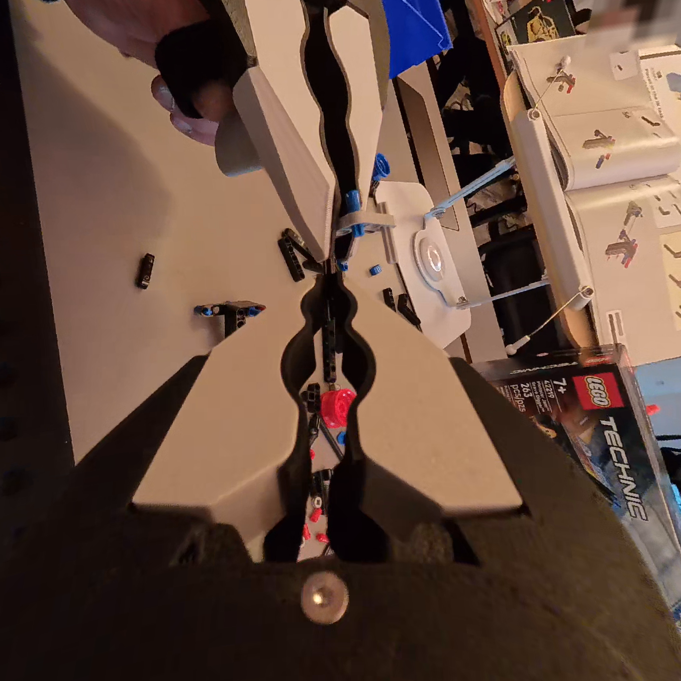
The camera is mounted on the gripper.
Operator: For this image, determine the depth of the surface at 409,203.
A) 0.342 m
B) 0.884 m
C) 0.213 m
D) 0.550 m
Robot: D) 0.550 m
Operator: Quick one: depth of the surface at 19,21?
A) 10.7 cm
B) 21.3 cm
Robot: B) 21.3 cm
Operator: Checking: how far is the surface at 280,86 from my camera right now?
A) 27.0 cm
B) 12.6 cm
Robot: B) 12.6 cm
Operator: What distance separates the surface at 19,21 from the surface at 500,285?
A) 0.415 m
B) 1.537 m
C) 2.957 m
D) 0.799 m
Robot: B) 1.537 m
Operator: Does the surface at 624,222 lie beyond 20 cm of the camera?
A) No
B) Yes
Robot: B) Yes
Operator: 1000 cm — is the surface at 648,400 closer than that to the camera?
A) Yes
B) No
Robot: A) Yes
